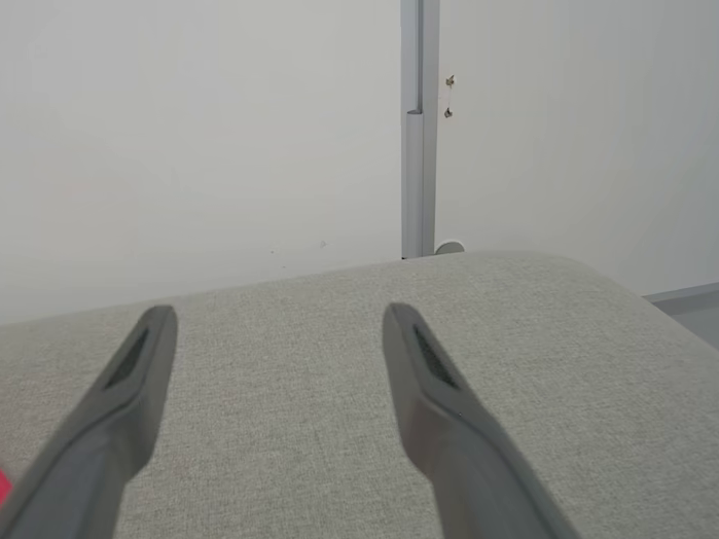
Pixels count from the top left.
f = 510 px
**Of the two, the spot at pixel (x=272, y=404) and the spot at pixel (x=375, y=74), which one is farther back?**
The spot at pixel (x=375, y=74) is more distant.

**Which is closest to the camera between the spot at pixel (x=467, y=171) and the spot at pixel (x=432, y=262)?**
The spot at pixel (x=432, y=262) is closer to the camera.

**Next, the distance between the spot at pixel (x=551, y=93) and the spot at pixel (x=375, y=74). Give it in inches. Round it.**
Straight line: 10in.

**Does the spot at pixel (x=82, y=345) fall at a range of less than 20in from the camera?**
yes

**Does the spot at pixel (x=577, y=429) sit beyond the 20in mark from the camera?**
no

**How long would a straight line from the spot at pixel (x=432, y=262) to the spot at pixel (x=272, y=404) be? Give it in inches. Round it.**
The distance is about 9in.

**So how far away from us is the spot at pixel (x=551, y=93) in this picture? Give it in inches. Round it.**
Estimated at 27in.

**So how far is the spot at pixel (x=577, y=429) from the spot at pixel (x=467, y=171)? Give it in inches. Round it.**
Around 18in, point to point.

